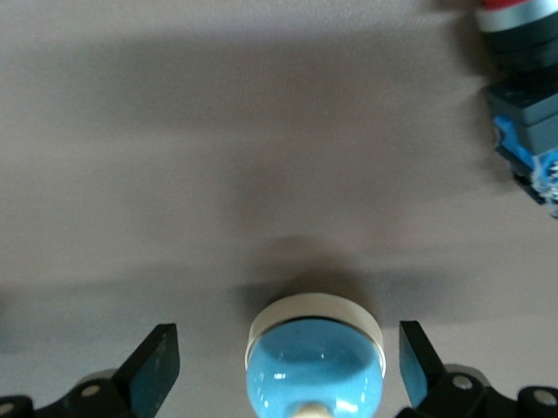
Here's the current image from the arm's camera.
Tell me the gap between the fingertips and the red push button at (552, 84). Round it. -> 13 cm
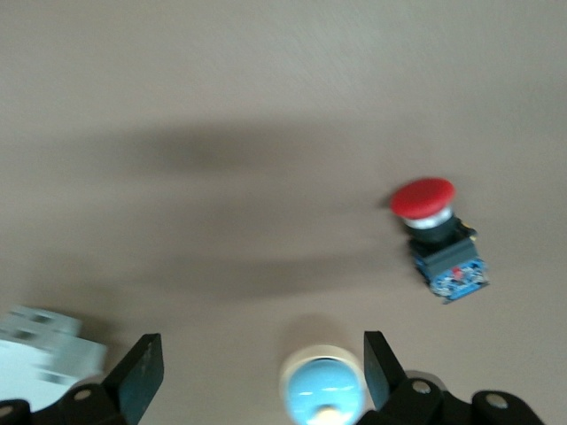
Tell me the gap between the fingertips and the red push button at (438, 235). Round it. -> 12 cm
